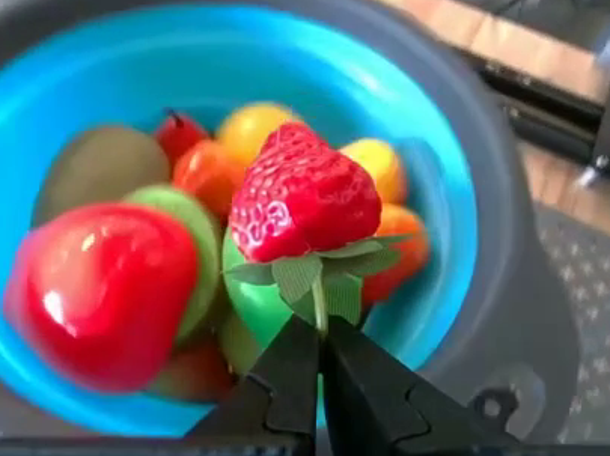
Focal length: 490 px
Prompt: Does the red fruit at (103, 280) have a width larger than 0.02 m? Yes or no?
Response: Yes

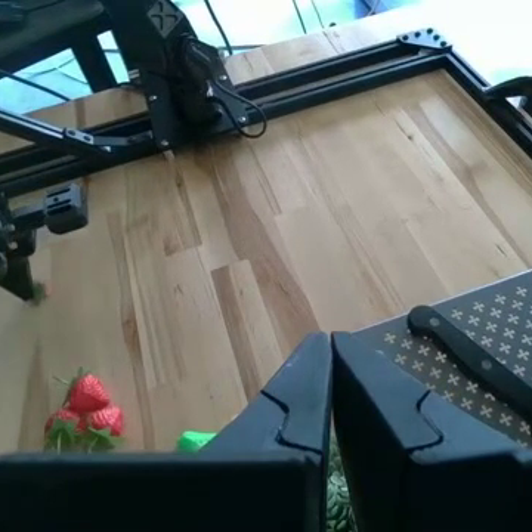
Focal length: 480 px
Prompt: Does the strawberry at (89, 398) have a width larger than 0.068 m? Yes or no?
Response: No

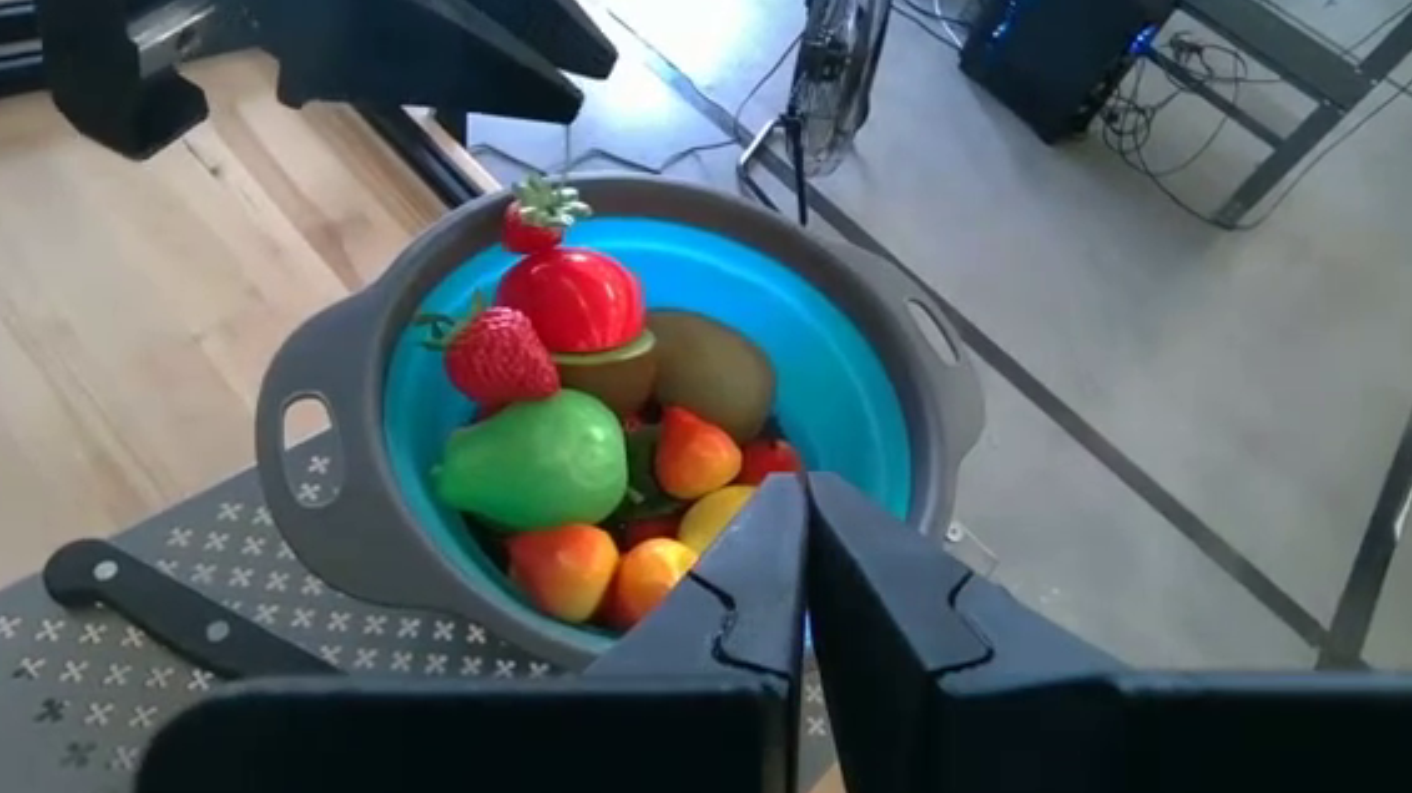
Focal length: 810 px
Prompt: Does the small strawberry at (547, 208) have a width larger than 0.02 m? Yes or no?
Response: Yes

